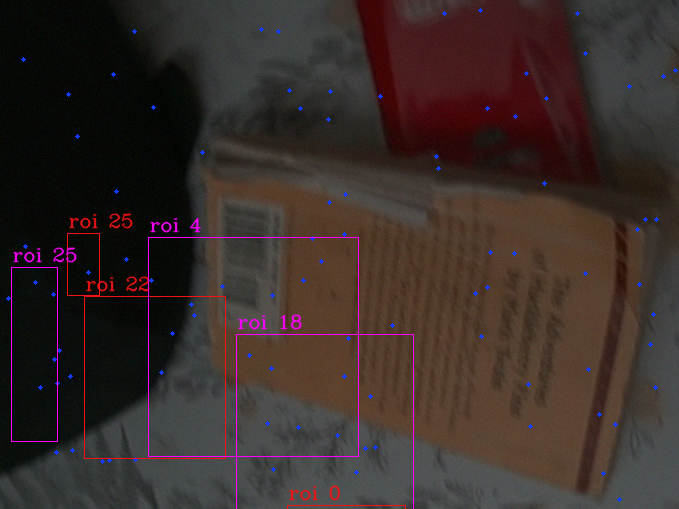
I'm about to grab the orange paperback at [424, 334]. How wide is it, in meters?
0.107 metres.
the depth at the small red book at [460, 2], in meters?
0.253 metres.
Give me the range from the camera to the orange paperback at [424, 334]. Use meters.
0.260 metres.
